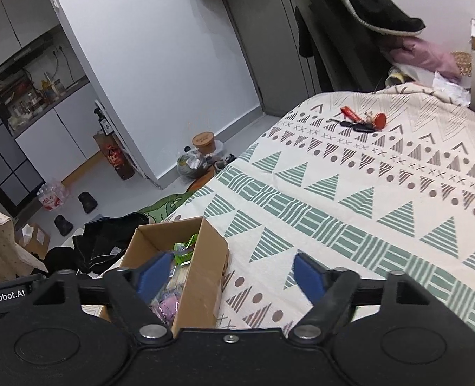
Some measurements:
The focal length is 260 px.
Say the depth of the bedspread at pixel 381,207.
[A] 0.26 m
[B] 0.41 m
[B] 0.41 m
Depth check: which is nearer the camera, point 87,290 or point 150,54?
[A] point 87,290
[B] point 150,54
[A] point 87,290
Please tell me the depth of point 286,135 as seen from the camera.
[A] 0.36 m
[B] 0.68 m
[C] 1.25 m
[B] 0.68 m
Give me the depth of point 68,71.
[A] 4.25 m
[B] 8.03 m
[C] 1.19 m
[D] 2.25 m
[D] 2.25 m
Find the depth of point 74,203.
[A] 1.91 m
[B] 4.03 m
[A] 1.91 m
